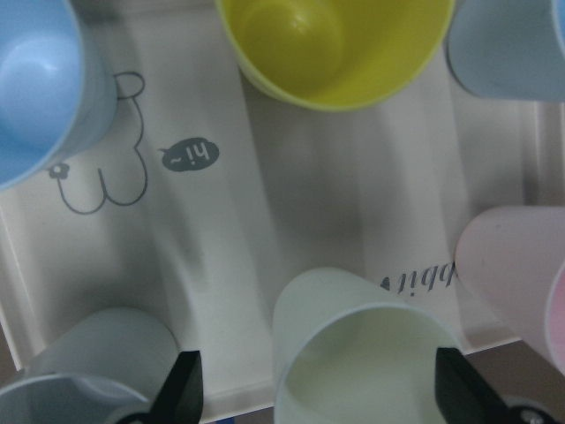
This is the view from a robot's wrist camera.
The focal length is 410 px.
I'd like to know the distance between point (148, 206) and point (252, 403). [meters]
Roughly 0.122 m in a straight line.
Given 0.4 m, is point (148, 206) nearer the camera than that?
yep
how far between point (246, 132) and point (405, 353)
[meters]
It comes to 0.134 m.
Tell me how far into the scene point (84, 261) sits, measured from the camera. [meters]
I'd estimate 0.204 m.
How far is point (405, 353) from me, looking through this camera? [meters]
Approximately 0.198 m.
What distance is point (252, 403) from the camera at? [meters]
Its depth is about 0.227 m.
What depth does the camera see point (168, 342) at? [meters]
About 0.202 m.
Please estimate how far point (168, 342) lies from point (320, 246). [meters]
0.092 m or so.
